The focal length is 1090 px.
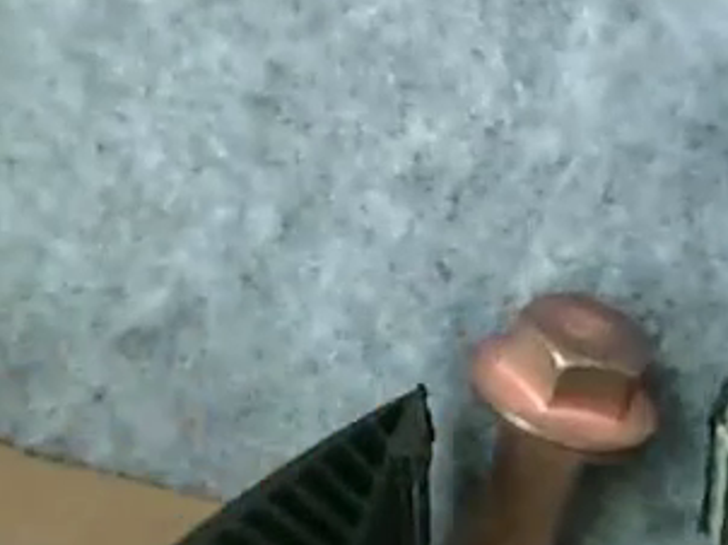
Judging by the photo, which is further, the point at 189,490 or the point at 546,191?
the point at 189,490

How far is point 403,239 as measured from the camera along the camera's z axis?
12.0cm

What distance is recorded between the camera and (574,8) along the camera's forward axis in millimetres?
107

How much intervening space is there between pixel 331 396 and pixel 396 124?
0.03 meters

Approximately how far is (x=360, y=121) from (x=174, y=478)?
0.168 feet

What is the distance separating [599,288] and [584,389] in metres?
0.02

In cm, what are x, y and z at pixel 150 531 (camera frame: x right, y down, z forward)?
(-2.4, 2.9, 12.9)

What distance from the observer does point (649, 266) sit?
0.11 meters

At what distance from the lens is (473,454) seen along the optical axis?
12.7 cm

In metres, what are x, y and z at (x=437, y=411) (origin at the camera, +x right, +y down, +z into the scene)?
(0.009, 0.016, 0.126)

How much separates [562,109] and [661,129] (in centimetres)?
1.0

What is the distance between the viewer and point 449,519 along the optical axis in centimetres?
12.9

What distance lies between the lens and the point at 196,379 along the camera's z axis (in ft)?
0.43

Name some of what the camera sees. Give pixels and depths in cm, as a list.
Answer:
- copper bolt (565, 374): 10.3 cm

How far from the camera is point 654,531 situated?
0.410ft

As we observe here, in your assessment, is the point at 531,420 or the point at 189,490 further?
the point at 189,490

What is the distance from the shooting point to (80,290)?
13.2 centimetres
